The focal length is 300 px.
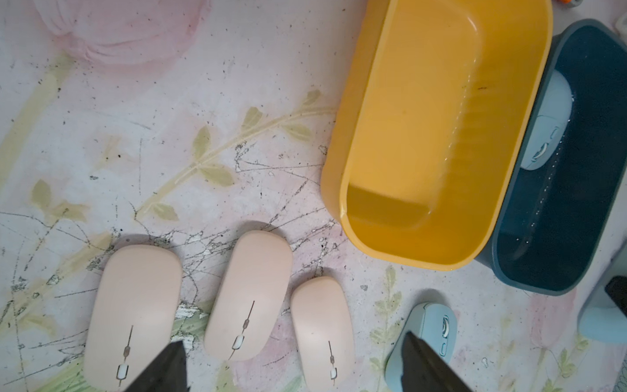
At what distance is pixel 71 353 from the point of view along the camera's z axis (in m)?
0.22

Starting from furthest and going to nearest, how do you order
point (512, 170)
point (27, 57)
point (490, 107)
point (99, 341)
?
point (490, 107)
point (512, 170)
point (99, 341)
point (27, 57)

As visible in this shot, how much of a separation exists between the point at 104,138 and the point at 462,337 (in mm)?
438

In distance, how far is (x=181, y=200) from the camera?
23.4 centimetres

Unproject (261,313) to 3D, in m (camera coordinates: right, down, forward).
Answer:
(-0.044, 0.093, 0.251)

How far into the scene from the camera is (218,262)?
254mm

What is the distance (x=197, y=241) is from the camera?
244 mm

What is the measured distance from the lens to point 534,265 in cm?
36.8

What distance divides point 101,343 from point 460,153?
35.2 centimetres

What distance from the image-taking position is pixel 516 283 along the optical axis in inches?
12.04

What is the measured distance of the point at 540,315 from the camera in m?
0.45

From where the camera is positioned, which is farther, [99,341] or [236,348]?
[236,348]

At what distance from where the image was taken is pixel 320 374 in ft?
0.95

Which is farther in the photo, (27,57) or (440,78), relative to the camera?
(440,78)

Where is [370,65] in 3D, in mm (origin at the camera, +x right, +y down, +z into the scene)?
(40, -87, 213)

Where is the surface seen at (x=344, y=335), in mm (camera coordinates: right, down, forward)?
(29, 124, 290)

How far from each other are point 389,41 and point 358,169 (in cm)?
11.3

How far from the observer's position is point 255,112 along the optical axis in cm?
24.5

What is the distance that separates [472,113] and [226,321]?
30.1 centimetres

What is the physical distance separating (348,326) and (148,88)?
261mm

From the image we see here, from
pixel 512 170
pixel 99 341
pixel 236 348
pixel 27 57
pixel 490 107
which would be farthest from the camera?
pixel 490 107
